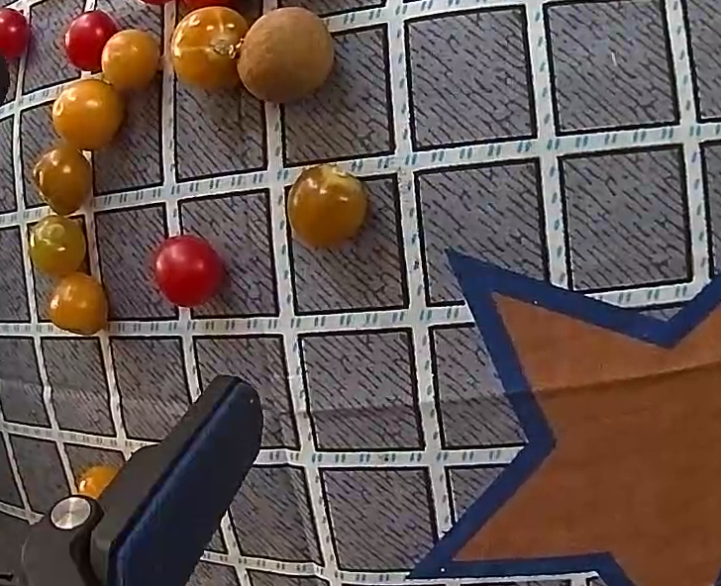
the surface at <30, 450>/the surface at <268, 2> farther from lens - The surface at <30, 450>
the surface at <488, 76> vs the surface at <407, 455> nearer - The surface at <488, 76>
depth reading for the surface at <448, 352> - 6.8 inches
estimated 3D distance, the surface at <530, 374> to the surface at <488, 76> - 3.3 inches
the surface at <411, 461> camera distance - 7.1 inches
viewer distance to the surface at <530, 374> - 6.5 inches
